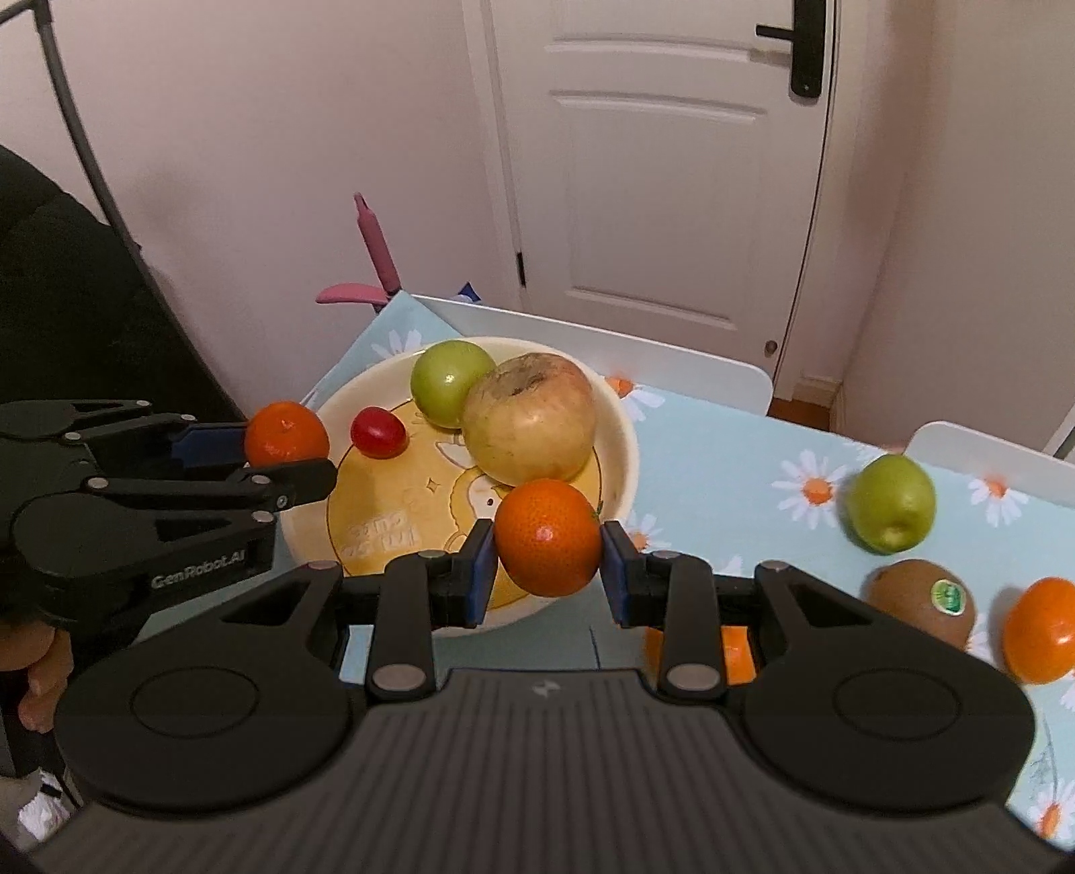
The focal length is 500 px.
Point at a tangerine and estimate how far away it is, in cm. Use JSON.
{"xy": [546, 529], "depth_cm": 12.2}
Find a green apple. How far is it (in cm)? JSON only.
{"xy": [445, 371], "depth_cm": 28.5}
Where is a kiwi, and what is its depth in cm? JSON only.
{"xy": [920, 593], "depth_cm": 17.9}
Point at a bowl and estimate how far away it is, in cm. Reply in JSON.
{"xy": [423, 499], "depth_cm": 28.1}
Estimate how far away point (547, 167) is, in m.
1.147
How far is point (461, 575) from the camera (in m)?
0.099
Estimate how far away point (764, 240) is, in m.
1.042
